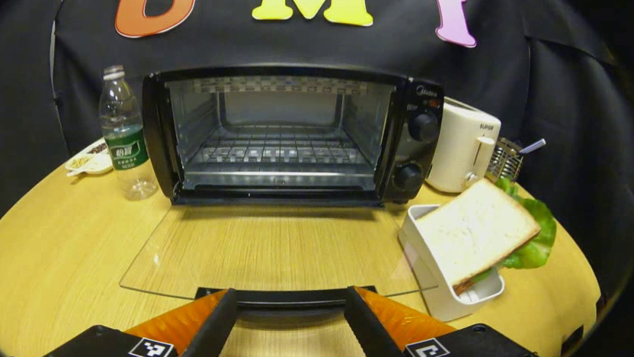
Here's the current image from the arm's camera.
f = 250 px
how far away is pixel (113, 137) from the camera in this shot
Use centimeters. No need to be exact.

22 centimeters

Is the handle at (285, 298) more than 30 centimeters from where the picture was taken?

no

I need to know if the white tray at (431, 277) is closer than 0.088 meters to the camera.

no

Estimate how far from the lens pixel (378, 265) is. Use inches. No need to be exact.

9 inches

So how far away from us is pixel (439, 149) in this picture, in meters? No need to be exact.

0.34 meters

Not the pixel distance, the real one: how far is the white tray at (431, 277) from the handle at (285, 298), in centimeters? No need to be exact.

13 centimeters

